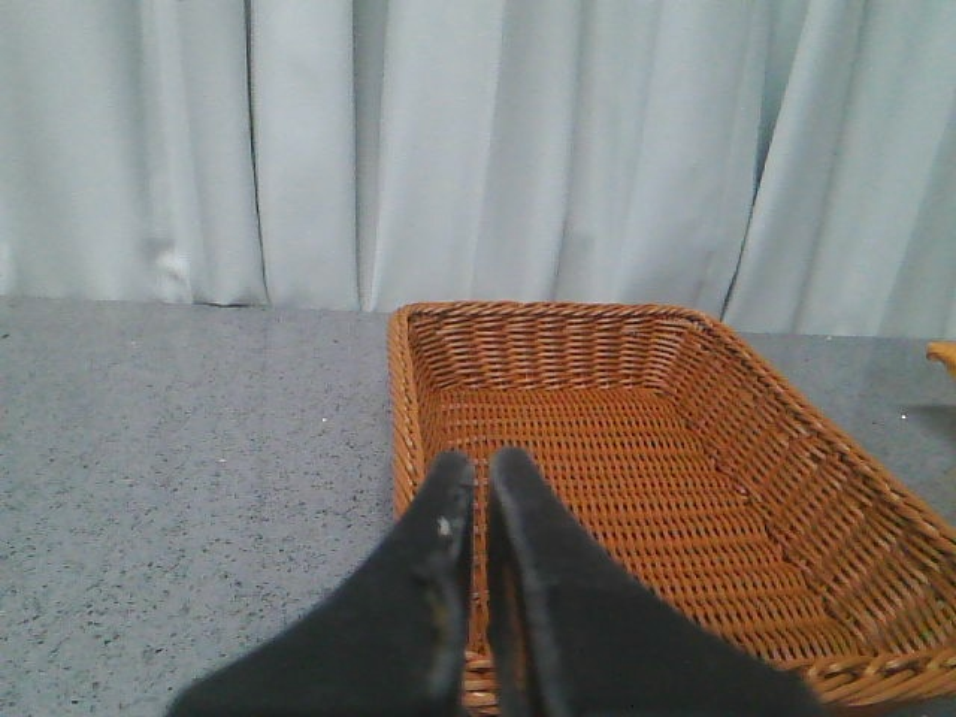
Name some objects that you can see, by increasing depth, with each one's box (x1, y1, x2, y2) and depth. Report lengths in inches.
brown wicker basket: [390, 302, 956, 714]; 18.6 in
white curtain: [0, 0, 956, 335]; 25.2 in

